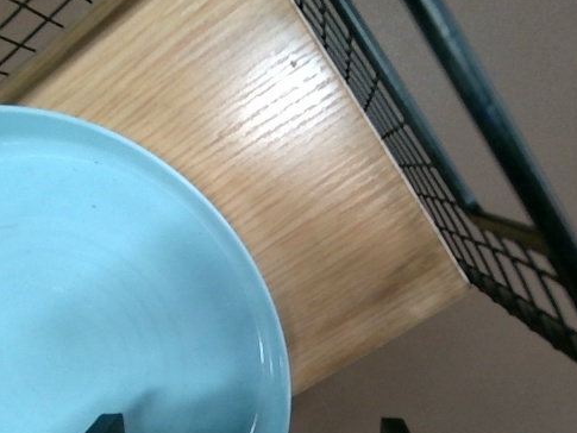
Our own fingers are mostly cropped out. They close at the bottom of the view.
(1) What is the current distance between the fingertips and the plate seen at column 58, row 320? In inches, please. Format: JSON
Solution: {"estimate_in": 3.3}
